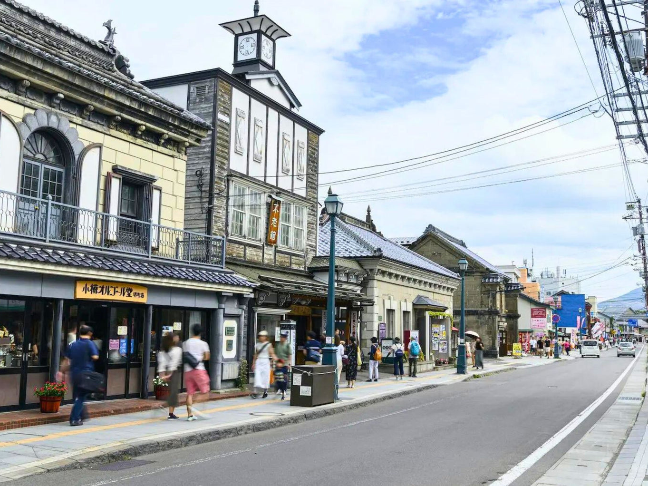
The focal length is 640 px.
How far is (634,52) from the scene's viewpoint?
15533 millimetres

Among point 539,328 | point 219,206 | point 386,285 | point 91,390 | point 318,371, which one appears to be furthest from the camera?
point 539,328

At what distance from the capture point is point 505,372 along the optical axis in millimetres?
34390

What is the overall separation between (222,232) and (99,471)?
11.7 meters

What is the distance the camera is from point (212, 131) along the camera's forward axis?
1992cm

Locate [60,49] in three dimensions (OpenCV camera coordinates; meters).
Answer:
(-6.61, -4.85, 16.15)

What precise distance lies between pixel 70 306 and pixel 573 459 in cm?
1052

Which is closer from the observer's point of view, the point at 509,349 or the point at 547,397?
the point at 547,397

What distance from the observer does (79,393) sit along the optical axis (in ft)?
38.2

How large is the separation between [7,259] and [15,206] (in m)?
1.90

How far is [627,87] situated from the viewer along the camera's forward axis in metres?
14.6

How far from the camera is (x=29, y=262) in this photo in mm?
12077

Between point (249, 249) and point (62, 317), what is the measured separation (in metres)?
8.44

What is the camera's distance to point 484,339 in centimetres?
5230

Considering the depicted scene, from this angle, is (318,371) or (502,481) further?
(318,371)

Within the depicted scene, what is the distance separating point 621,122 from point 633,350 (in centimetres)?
5416

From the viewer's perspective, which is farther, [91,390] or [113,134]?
[113,134]

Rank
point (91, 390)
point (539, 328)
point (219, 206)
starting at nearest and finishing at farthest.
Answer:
point (91, 390)
point (219, 206)
point (539, 328)

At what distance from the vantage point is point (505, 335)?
5762cm

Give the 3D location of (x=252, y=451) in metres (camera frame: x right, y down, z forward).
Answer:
(-1.14, 3.35, 10.29)

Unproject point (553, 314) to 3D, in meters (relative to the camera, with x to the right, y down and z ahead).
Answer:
(23.60, 7.31, 65.68)

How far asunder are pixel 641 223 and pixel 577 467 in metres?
41.6

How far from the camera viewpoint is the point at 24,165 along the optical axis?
1401 centimetres
